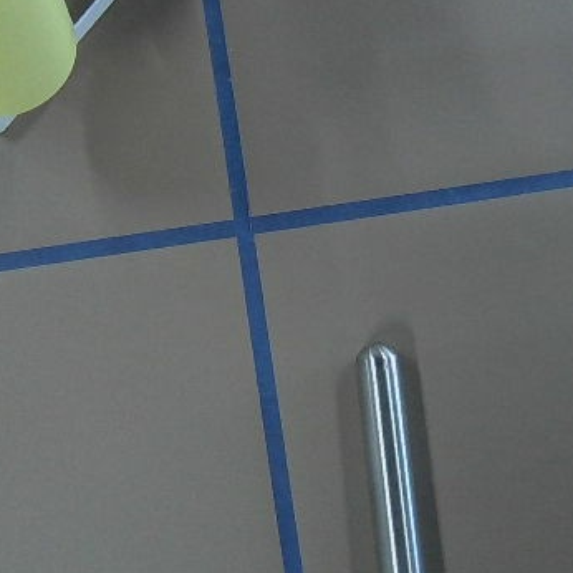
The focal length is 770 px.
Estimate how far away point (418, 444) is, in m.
0.419
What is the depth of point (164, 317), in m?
0.423
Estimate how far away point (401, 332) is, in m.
0.424
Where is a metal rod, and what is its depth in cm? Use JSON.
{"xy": [390, 451], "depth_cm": 40.3}
